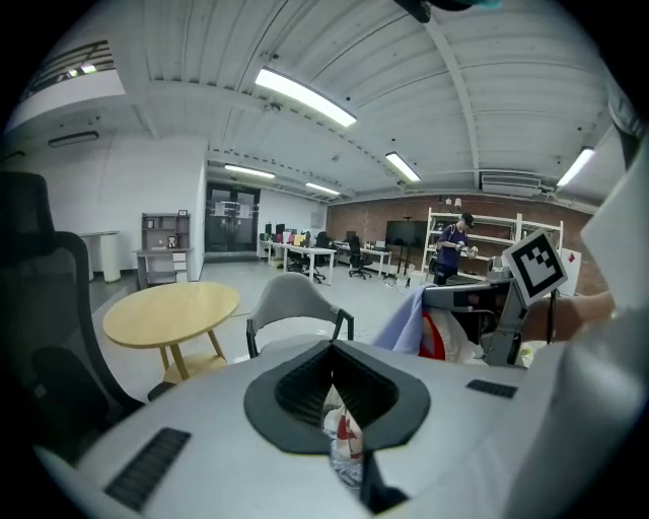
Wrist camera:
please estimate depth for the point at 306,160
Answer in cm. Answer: about 327.6 cm
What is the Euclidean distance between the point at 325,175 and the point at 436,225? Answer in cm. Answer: about 331.8 cm
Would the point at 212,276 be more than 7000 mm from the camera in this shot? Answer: no
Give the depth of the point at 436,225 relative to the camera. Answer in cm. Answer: about 314.2 cm
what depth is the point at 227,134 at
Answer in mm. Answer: about 2026 mm
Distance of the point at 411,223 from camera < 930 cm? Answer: yes
